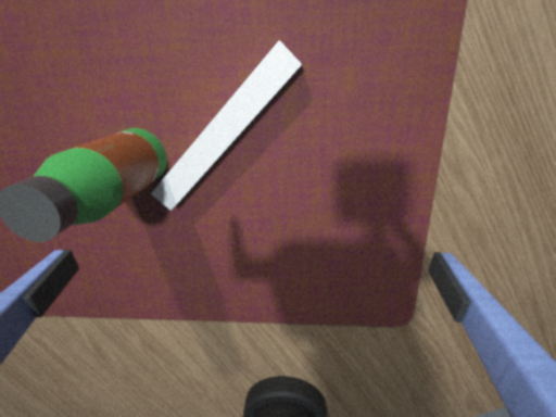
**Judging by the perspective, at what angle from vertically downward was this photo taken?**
24°

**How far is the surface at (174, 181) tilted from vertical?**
90°

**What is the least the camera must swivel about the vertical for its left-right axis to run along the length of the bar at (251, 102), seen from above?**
46°

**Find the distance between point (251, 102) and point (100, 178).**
105mm

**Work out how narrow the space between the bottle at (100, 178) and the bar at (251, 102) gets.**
5mm

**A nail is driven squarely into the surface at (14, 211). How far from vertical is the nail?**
0°

